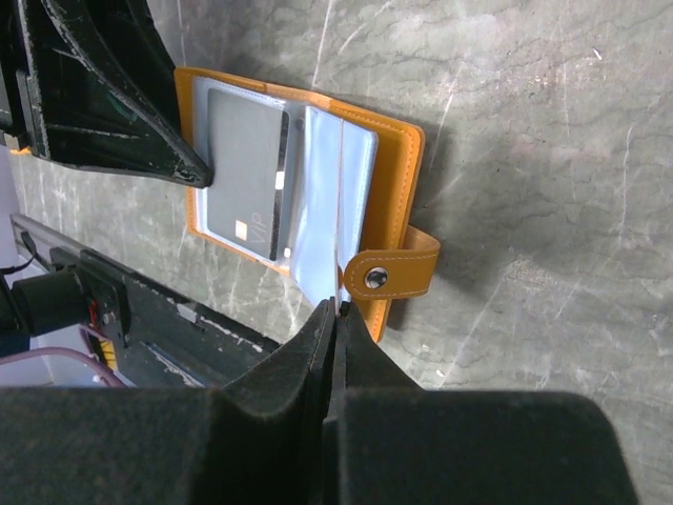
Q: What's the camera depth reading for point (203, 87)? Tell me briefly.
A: The photo places point (203, 87) at a depth of 24.9 centimeters.
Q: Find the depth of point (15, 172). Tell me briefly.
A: The scene depth at point (15, 172) is 65.5 centimeters.
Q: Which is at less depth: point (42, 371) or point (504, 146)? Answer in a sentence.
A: Between point (504, 146) and point (42, 371), the nearer to the camera turns out to be point (504, 146).
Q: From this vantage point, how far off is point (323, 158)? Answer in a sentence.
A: In this image, the depth of point (323, 158) is roughly 20.4 centimeters.
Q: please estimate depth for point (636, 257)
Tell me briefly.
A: The scene depth at point (636, 257) is 14.4 centimeters.
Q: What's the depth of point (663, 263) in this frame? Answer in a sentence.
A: Relative to the camera, point (663, 263) sits at a depth of 13.9 centimeters.
